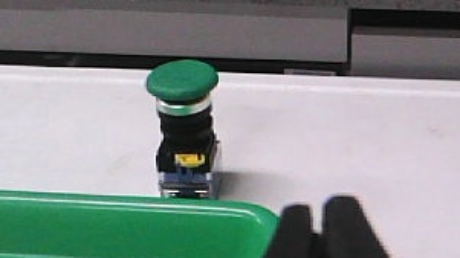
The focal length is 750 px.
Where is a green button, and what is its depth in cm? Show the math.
Location: (176, 81)
Edges: (147, 86), (217, 75)
Size in pixels = √((217 − 147)² + (86 − 75)²) = 71 px
True size ≈ 3.8 cm
Depth = focal length × true size / size in pixels = 750 × 3.8 / 71 = 40.1 cm
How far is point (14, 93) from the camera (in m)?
0.543
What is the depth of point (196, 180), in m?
0.404
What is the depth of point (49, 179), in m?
0.448
